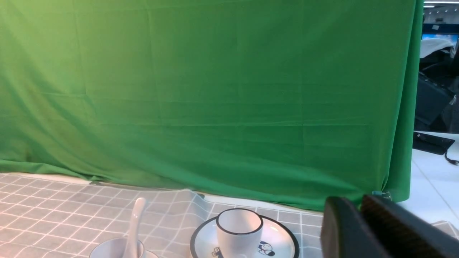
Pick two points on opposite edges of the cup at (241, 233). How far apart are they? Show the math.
True span ≈ 7.0 cm
Edge pixels: (217, 233), (261, 233)
Apparent span = 261 − 217 = 44 px
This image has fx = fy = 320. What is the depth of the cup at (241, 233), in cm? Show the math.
Distance from the camera = focal length × true span ÷ apparent span = 320 × 7.0 ÷ 44 = 50.9 cm
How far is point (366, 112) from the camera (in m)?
0.634
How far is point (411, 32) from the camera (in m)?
0.562
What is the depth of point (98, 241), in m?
0.593
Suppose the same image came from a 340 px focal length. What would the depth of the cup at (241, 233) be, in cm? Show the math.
Distance from the camera = focal length × true span ÷ apparent span = 340 × 7.0 ÷ 44 = 54.1 cm
